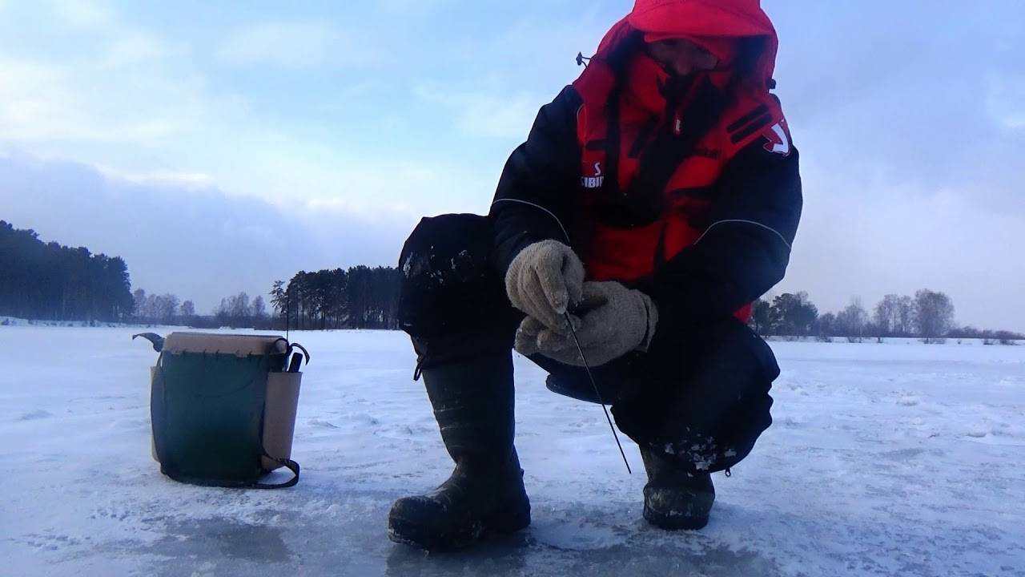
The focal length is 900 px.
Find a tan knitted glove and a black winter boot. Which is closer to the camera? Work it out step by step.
Tan knitted glove: pixel (596, 328), depth ≈ 150.5 cm
Black winter boot: pixel (472, 456), depth ≈ 179.8 cm
Compare the depths: 150.5 < 179.8
Answer: tan knitted glove
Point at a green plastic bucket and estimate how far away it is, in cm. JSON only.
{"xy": [223, 406], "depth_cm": 214.9}
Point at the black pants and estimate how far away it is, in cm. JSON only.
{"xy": [641, 390], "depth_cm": 185.7}
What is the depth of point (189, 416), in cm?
214.9
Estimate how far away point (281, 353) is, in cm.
224.9
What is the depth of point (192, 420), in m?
2.14
